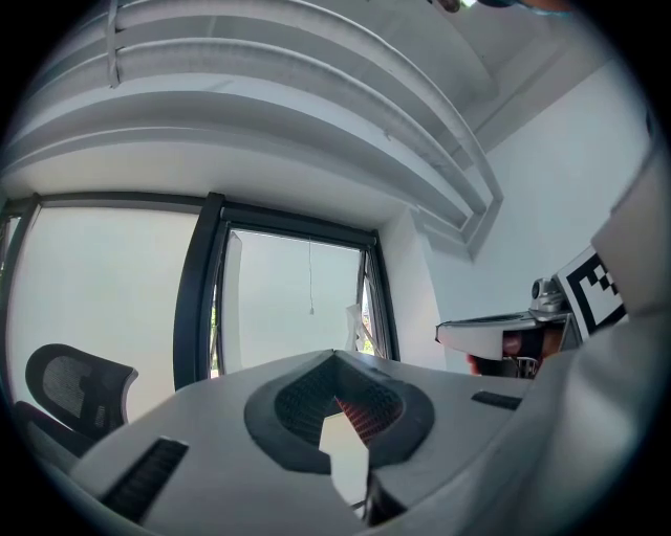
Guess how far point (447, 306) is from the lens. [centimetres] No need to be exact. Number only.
65
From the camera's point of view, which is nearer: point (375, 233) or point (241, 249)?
point (241, 249)
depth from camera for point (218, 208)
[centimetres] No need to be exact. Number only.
57
